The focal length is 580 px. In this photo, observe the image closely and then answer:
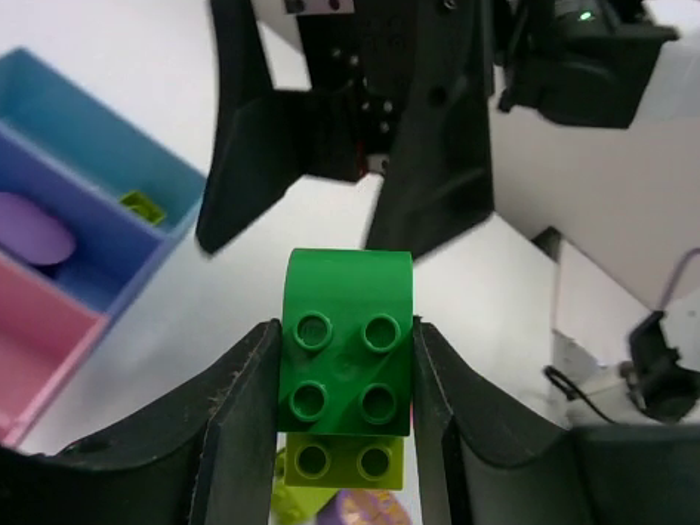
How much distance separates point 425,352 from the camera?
0.118 metres

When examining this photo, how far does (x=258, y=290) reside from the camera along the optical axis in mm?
501

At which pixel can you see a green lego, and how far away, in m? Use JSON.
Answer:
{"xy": [347, 354], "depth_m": 0.139}

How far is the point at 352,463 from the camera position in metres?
0.143

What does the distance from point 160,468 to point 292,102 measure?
0.810 ft

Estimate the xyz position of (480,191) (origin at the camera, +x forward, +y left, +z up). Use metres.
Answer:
(0.243, -0.055, 0.030)

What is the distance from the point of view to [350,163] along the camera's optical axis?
291mm

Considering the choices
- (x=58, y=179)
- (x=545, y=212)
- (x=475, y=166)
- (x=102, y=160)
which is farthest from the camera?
(x=545, y=212)

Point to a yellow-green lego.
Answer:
[141,209]

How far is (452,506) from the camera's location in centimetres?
7.1

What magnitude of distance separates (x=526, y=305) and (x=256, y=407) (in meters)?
0.646

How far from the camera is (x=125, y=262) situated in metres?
0.413

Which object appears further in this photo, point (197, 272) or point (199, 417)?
point (197, 272)

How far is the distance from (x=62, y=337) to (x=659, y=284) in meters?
0.814

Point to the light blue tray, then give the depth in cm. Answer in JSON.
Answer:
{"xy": [71, 116], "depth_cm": 44.0}

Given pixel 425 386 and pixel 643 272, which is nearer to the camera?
pixel 425 386

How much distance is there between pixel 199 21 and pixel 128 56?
13.2 cm

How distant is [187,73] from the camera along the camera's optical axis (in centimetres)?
61.1

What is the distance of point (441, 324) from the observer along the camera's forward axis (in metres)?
0.607

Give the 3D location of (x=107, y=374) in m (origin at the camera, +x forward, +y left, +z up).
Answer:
(0.393, 0.162, -0.075)
